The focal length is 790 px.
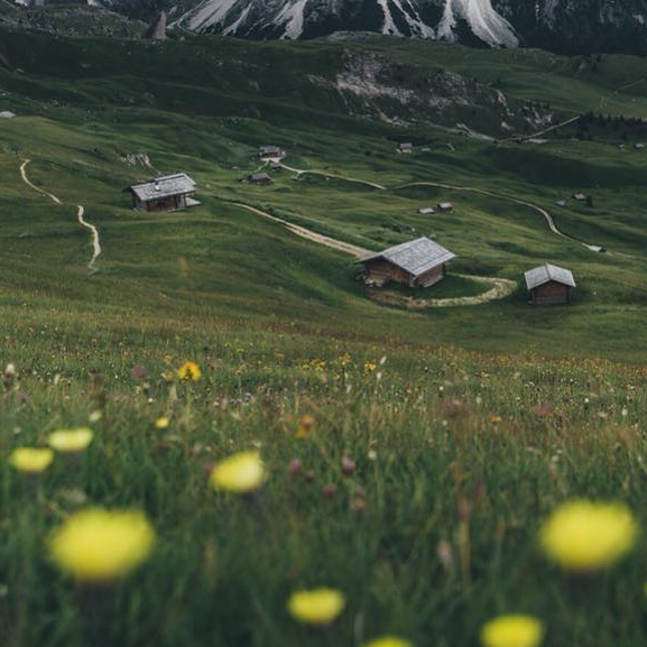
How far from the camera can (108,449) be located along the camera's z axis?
4061 mm

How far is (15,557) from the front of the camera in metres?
2.59

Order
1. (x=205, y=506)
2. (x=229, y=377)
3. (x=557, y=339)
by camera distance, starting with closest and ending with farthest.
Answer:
(x=205, y=506)
(x=229, y=377)
(x=557, y=339)

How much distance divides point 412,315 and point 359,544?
249 feet

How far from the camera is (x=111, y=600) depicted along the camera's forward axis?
2.27m

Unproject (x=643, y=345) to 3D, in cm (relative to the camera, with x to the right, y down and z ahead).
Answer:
(2783, 194, 6883)

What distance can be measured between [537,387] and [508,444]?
14.6 m

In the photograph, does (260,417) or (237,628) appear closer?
(237,628)

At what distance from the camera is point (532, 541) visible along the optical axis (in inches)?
123

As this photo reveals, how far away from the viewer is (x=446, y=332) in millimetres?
72002

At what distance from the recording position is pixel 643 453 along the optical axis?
5644mm

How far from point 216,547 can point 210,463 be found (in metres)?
1.24

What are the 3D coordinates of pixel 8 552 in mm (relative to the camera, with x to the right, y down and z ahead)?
(-1023, 742, 2591)

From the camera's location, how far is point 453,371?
23.8 meters

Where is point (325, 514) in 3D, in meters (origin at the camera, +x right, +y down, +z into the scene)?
(0.01, 0.82, 3.45)

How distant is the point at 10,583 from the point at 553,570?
1764 mm

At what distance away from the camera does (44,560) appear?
264 cm

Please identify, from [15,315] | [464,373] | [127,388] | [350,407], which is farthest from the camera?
[15,315]

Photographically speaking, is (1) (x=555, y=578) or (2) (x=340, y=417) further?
(2) (x=340, y=417)

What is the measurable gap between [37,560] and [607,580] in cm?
192

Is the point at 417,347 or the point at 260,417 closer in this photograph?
the point at 260,417

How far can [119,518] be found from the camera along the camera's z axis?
1.94 meters

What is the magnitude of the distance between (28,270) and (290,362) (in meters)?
43.7
